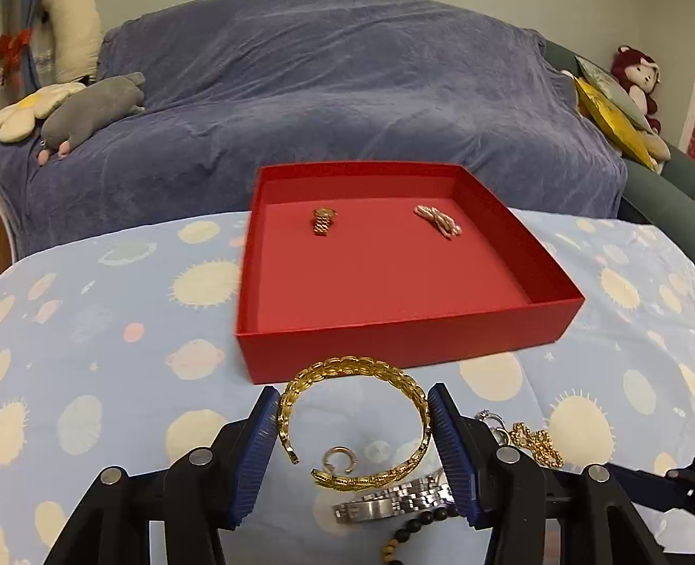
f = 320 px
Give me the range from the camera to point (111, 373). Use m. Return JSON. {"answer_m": 0.187}
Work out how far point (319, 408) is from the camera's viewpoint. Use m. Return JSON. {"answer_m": 0.184}
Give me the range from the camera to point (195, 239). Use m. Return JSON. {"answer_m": 0.313}
